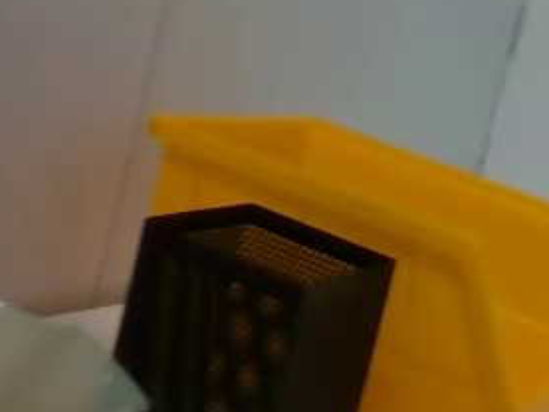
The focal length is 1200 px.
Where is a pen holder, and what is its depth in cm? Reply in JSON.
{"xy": [252, 317], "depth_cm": 41.9}
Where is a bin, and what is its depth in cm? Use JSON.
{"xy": [498, 355], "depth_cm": 49.1}
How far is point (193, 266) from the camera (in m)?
0.429
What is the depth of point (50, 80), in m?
0.590
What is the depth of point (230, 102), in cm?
71.0
